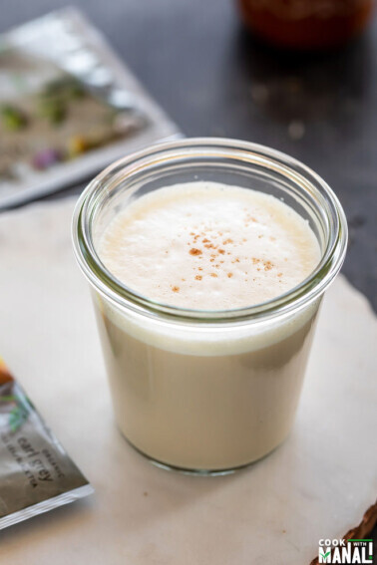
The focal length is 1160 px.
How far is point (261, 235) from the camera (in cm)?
38.5
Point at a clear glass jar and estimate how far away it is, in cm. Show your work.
Position in the image: (207, 351)
Edge pixels: (201, 470), (213, 139)
Apparent size = sqrt((213 - 201)^2 + (470 - 139)^2) = 331 px
Physical size ≈ 10.9 cm
Distance from the camera = focal length * physical size / apparent size = 1160 * 10.9 / 331 = 38.2 cm
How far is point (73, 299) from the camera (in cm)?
46.3
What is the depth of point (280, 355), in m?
0.371
